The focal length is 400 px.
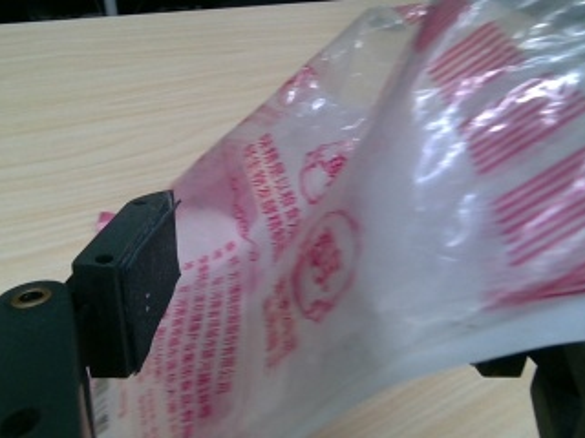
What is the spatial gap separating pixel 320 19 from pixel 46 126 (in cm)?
34.4

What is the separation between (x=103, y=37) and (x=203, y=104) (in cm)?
15.3

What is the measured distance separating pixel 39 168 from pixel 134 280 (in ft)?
0.70

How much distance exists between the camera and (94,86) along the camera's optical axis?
315 mm

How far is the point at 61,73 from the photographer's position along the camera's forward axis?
321 mm

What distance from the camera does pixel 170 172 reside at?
0.26m

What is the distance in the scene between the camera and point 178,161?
265 mm

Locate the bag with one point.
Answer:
(392, 227)

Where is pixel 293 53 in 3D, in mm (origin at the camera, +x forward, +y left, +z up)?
(404, 0, 168)

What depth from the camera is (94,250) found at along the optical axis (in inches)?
3.04

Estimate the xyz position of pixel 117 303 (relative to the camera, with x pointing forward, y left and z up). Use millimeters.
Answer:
(74, 34, -16)

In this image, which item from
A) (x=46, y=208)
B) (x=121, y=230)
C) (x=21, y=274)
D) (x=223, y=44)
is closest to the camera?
(x=121, y=230)

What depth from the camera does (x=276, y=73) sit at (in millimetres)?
368

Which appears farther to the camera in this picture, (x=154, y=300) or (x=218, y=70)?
(x=218, y=70)

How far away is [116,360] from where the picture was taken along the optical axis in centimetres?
7.6

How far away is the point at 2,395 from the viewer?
5.1 centimetres

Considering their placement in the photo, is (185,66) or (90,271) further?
(185,66)

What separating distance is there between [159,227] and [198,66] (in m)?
0.31
